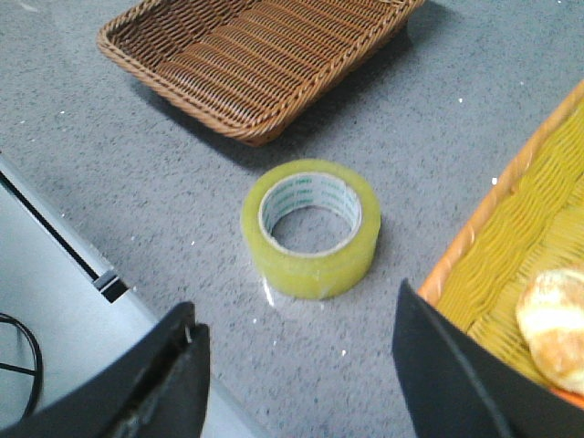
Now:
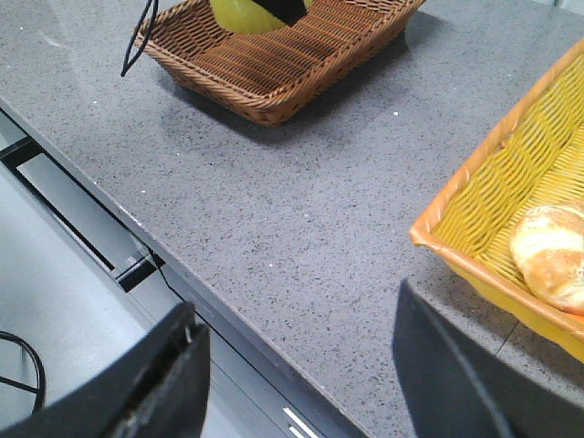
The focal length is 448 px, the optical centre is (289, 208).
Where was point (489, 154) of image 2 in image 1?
[497, 204]
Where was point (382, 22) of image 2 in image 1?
[382, 25]
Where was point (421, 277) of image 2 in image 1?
hidden
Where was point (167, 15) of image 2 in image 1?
[138, 11]
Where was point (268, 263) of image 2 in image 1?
[252, 318]
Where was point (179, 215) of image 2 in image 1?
[154, 257]
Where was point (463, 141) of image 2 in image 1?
[467, 167]
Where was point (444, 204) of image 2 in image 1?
[446, 275]
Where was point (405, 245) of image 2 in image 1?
hidden
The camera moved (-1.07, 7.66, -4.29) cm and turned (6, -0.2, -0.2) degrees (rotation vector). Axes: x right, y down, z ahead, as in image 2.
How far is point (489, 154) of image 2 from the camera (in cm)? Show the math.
Same point in image 1: (497, 204)
Lens distortion: small
Corrected for the turn = (497, 204) rotated by (-6, 0.2, 0.2) degrees = (500, 252)
Parallax in y = 252 - 154 = 98 px
Pixels from centre = 252 - 208 = 44 px
Depth = (focal length * move down - pixels from centre * move ahead) / parallax = (448 * 7.66 - 44 * (-4.29)) / 98 = (3431.68 - (-188.76)) / 98 = 3620.44 / 98 = 36.9 cm
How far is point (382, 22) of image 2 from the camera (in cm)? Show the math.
Same point in image 1: (382, 25)
Lens distortion: small
Corrected for the turn = (382, 25) rotated by (-6, 0.2, 0.2) degrees = (381, 78)
Parallax in y = 78 - 22 = 56 px
Pixels from centre = 78 - 208 = -130 px
Depth = (focal length * move down - pixels from centre * move ahead) / parallax = (448 * 7.66 - (-130) * (-4.29)) / 56 = (3431.68 - 557.7) / 56 = 2873.98 / 56 = 51.3 cm
